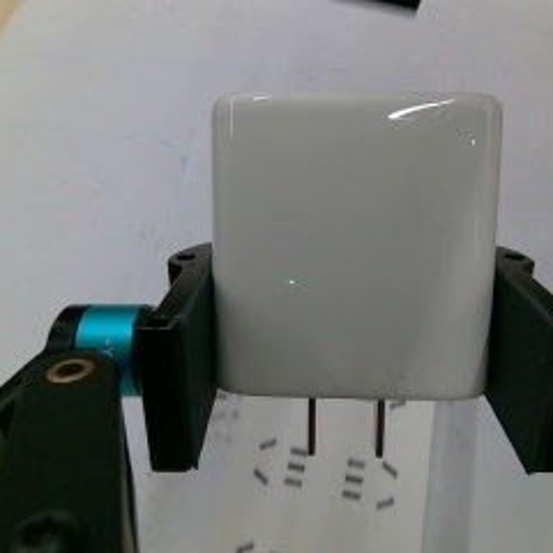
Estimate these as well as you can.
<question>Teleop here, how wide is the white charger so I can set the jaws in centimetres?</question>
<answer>Roughly 4.4 cm.</answer>
